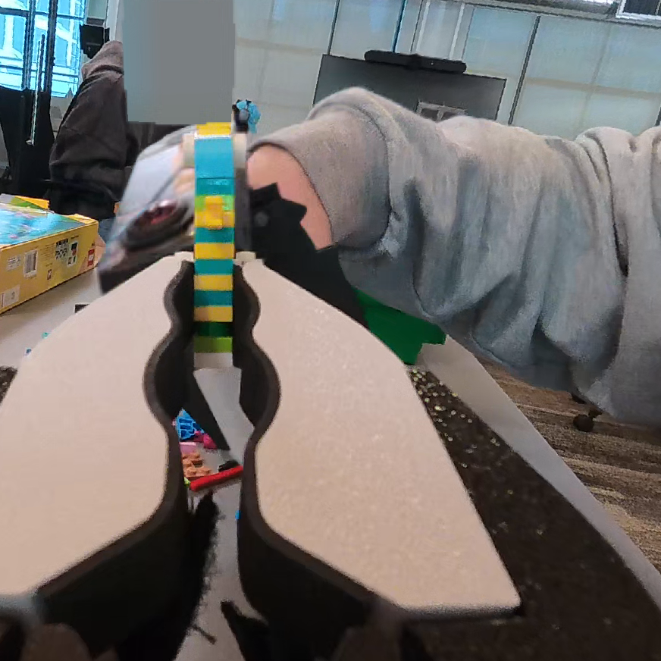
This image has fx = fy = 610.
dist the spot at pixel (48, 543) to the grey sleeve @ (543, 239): 35.0 centimeters
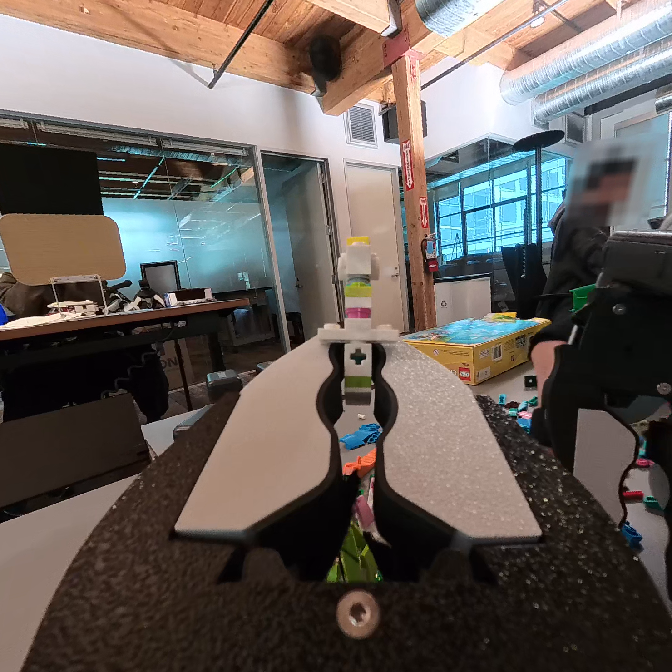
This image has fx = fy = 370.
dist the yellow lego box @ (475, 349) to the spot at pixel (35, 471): 57.7 centimeters
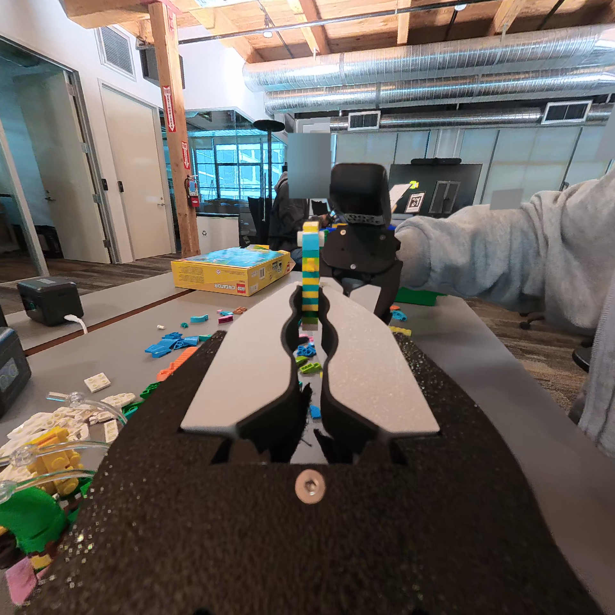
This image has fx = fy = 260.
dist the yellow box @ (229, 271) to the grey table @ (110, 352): 26.9 centimeters
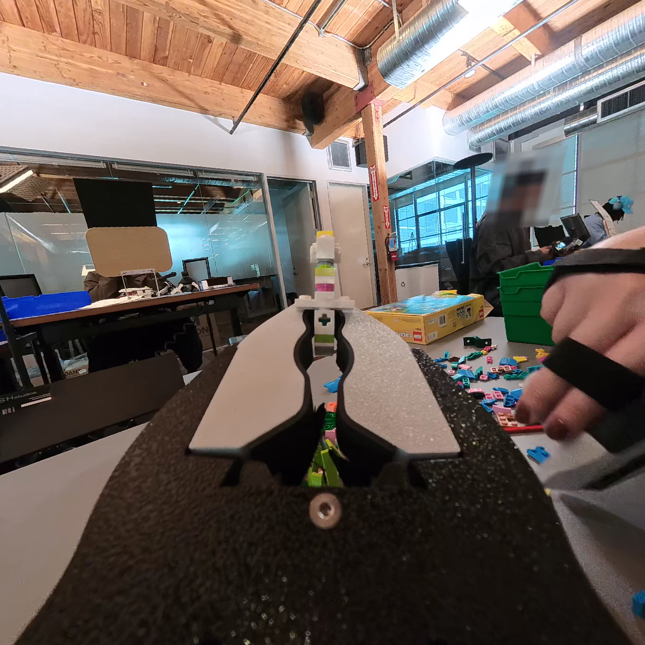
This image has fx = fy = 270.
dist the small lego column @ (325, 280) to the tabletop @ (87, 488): 32.5 centimeters
